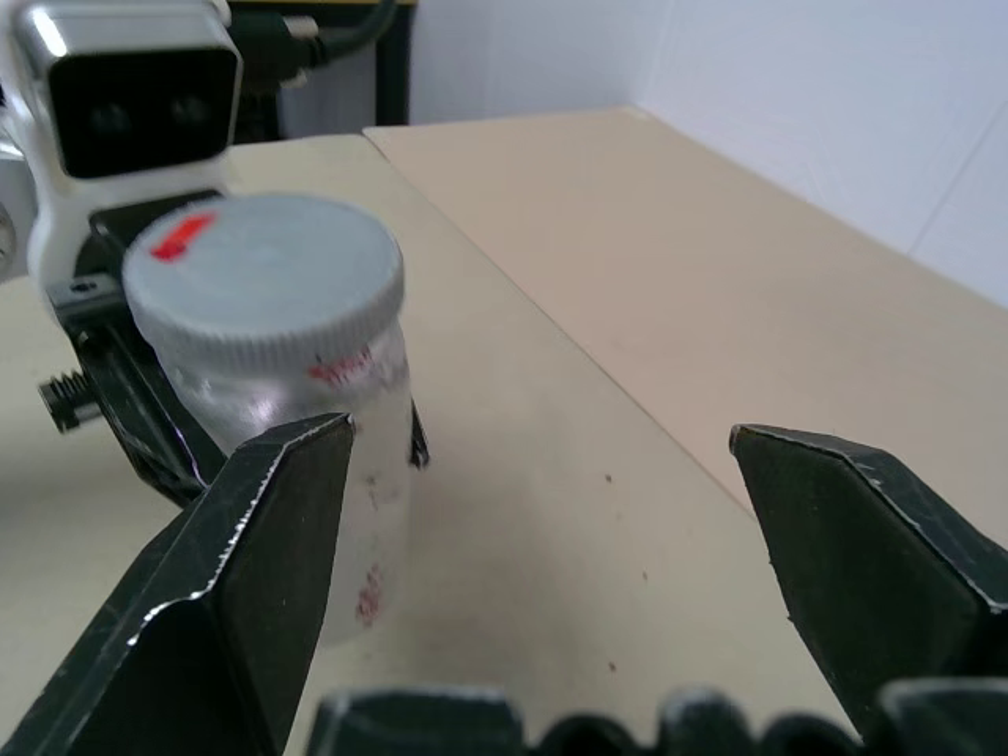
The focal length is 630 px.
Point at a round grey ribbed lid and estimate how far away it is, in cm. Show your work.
Location: (268, 282)
Edge pixels: (123, 285), (402, 285)
Span in the image = 402 − 123 = 279 px
Physical span ≈ 4.9 cm
Distance = focal length × physical span / span in the image = 630 × 4.9 / 279 = 11.1 cm
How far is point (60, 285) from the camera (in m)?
0.15
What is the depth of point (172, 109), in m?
0.14
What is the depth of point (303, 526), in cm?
7.8
